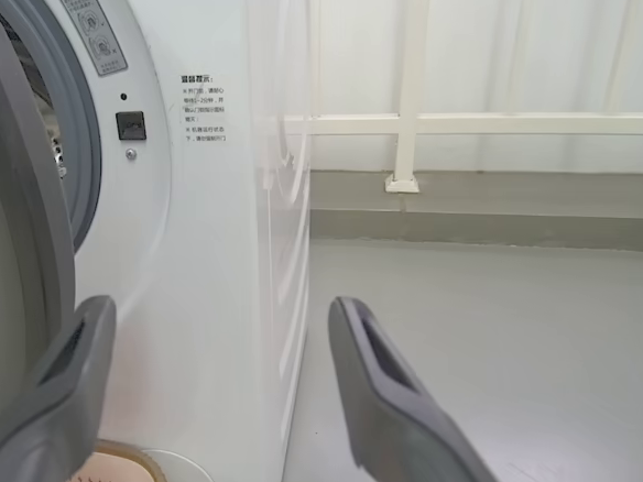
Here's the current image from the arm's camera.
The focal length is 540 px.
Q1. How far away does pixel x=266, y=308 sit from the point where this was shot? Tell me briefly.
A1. The photo places pixel x=266, y=308 at a depth of 44.0cm.

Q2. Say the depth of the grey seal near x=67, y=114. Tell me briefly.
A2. The grey seal near x=67, y=114 sits 36.3cm from the camera.

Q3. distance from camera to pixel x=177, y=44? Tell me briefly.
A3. Pixel x=177, y=44 sits 32.4cm from the camera.

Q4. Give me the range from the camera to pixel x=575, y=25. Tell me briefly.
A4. The depth of pixel x=575, y=25 is 112.0cm.

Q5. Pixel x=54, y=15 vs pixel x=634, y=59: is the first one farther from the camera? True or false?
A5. False.

